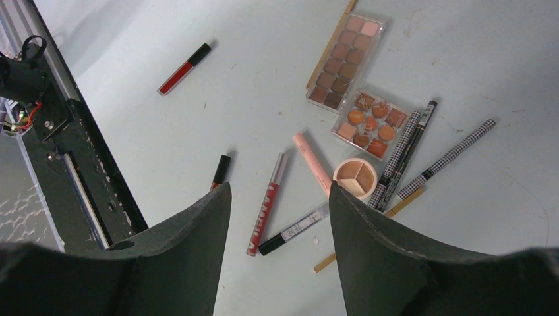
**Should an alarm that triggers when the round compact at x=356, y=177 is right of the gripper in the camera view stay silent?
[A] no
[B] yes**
A

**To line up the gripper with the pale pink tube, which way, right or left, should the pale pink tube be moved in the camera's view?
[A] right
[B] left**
B

